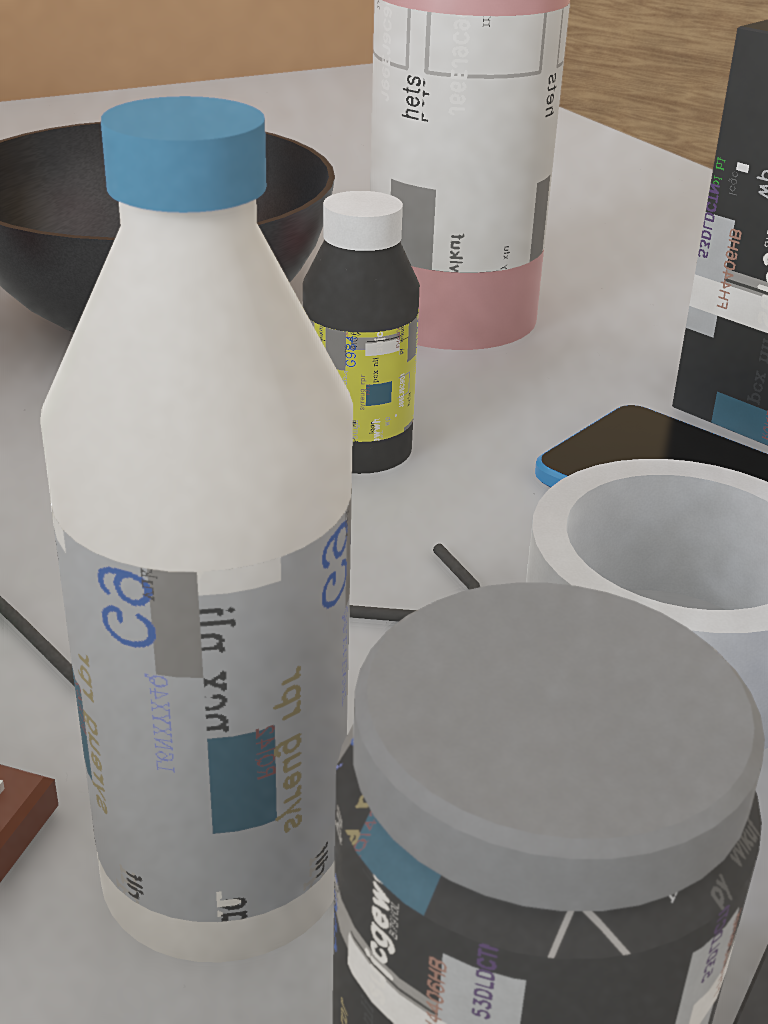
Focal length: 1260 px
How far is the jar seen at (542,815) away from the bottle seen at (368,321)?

0.318m

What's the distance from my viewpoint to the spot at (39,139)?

0.656m

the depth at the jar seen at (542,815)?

0.183m

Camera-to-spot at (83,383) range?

0.243m

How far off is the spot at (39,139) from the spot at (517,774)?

0.558m

